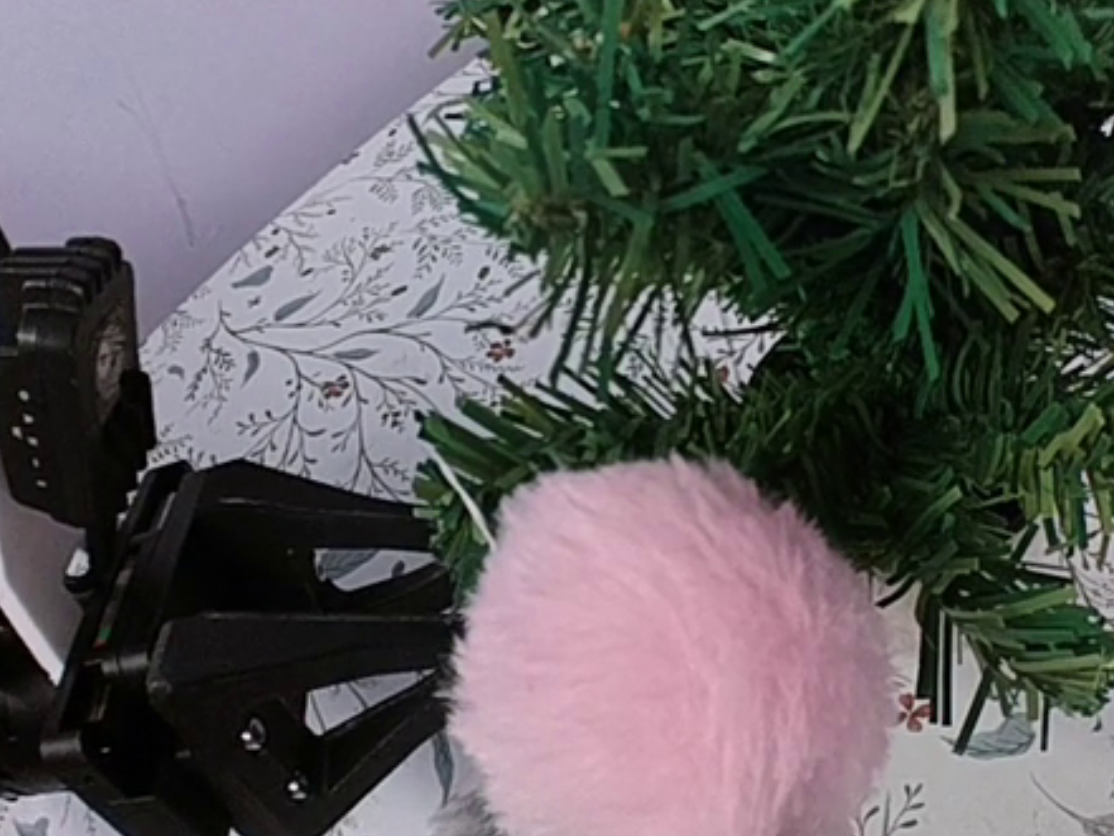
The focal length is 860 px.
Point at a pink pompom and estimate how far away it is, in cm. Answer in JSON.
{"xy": [673, 693], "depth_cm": 7.4}
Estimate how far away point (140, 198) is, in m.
0.50
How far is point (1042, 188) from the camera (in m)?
0.10
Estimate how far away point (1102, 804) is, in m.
0.21
